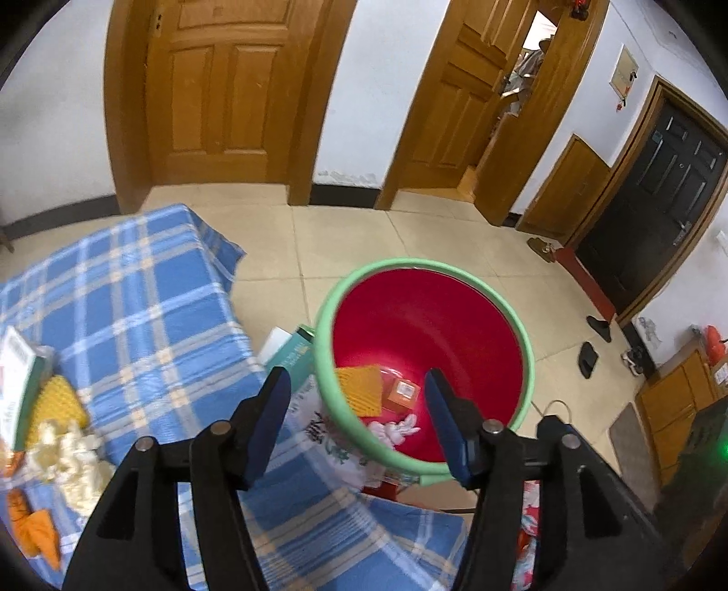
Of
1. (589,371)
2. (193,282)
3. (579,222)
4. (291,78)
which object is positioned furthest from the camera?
(579,222)

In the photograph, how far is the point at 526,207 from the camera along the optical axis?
166.5cm

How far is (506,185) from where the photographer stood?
1.561m

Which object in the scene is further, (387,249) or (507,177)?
(507,177)

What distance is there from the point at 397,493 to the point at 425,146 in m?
1.690

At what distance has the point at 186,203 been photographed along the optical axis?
1.085 metres

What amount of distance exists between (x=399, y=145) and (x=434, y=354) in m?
1.069

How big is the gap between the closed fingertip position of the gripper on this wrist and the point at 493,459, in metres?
0.078

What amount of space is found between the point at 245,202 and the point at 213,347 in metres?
1.194

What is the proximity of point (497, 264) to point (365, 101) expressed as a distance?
3.537ft

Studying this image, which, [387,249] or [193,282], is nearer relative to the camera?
[193,282]

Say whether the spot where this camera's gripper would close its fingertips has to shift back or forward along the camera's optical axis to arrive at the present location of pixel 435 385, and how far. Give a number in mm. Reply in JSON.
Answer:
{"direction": "back", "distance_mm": 28}

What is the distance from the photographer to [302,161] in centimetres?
108.7

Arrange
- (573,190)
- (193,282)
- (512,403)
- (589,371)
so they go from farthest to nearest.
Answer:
(573,190) > (589,371) > (512,403) > (193,282)

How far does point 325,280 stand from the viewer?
100.3 centimetres

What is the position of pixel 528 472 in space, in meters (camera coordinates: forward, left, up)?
(0.060, -0.050, -0.050)

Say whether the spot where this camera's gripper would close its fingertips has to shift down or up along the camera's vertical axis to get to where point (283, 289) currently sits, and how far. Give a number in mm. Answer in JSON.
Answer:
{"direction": "up", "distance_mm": 76}

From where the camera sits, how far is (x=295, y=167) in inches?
43.60

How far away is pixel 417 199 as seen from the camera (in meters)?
1.619

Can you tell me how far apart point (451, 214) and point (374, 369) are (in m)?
1.460

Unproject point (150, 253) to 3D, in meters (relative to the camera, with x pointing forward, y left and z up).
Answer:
(0.226, 0.217, 0.049)

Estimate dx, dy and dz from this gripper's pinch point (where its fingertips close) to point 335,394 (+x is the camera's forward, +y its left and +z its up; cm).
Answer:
(7.9, 2.0, -3.8)

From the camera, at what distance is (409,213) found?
147.6 centimetres

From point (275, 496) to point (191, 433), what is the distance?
0.224ft

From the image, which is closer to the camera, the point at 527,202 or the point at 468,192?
the point at 527,202

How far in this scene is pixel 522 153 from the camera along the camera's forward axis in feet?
4.539

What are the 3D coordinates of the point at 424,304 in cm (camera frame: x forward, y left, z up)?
(37.3, -8.7, -0.5)
